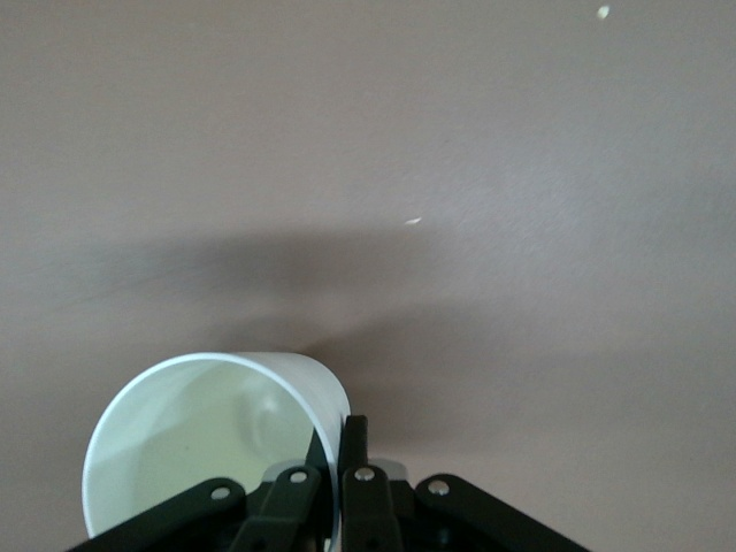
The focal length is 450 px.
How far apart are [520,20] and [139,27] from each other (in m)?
0.181

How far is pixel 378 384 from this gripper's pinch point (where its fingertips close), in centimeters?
5.7

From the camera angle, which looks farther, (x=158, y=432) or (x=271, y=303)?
(x=271, y=303)

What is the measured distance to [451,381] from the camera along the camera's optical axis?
216mm

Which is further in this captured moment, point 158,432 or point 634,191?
point 634,191

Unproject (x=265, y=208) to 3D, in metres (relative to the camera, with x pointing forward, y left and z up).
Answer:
(0.216, 0.051, 0.034)

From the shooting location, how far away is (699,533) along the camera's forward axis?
21.3 centimetres

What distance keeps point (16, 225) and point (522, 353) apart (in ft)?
0.860

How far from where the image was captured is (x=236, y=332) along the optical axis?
222 mm

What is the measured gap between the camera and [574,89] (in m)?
0.202

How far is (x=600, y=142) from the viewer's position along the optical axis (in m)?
0.203

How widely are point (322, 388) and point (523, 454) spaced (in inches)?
4.47

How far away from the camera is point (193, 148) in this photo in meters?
0.217

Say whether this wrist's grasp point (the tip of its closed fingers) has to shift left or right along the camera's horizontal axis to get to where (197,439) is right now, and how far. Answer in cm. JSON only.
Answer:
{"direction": "left", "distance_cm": 6.1}

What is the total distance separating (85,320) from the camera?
0.227 m

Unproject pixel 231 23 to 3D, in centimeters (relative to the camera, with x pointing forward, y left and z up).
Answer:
(21.1, 6.6, 12.2)

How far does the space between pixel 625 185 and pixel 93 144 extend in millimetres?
257

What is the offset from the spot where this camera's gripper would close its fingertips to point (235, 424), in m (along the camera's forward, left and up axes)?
(0.039, 0.051, -0.007)

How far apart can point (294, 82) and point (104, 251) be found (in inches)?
5.02

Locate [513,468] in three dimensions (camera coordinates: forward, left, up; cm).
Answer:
(21.7, -7.0, -9.4)

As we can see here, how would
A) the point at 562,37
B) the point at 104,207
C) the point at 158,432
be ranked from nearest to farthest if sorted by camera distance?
the point at 158,432, the point at 562,37, the point at 104,207

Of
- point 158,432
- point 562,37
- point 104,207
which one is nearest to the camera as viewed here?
point 158,432

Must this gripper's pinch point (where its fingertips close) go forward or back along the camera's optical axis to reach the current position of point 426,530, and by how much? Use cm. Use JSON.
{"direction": "back", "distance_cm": 5.7}

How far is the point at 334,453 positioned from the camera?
0.424 feet

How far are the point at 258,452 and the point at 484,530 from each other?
0.467ft

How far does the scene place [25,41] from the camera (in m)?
0.218

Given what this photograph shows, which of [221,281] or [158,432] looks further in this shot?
[221,281]
